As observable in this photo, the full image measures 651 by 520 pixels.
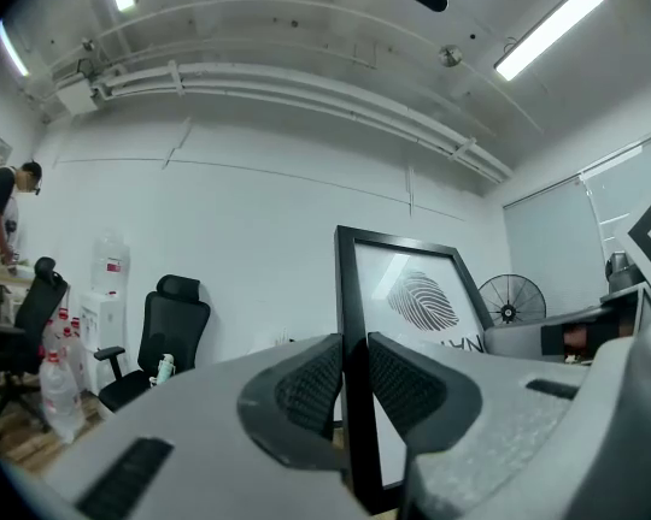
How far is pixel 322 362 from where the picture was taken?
8.8cm

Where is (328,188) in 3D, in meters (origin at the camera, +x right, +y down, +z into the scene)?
(0.019, -0.687, 1.666)

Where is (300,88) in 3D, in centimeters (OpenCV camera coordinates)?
(-27.0, -149.8, 122.1)

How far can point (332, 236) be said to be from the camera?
159.4 centimetres

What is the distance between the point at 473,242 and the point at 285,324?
2.420 metres

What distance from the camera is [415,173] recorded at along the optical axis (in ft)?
6.307

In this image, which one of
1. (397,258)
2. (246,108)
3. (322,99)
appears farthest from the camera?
(246,108)

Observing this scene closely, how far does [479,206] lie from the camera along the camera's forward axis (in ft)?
6.833

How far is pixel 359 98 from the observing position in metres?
1.213

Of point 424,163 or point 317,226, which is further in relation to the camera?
point 424,163

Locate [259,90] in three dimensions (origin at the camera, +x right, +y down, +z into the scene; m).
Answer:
(-0.660, -1.523, 1.251)

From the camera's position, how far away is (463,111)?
149.5 cm

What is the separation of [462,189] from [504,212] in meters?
0.714

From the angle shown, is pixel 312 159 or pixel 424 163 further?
pixel 424 163

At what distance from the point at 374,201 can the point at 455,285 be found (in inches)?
68.59

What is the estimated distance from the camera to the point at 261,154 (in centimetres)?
160.1

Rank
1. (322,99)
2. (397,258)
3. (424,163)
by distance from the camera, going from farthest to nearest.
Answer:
(424,163) > (322,99) > (397,258)

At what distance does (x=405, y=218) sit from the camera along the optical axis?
1.773 m

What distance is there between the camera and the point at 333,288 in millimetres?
1520

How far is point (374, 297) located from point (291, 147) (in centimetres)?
198.0

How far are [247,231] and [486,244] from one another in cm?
294.9

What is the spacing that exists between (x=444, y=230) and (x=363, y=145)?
140.8 centimetres

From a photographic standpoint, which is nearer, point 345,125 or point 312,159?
point 312,159
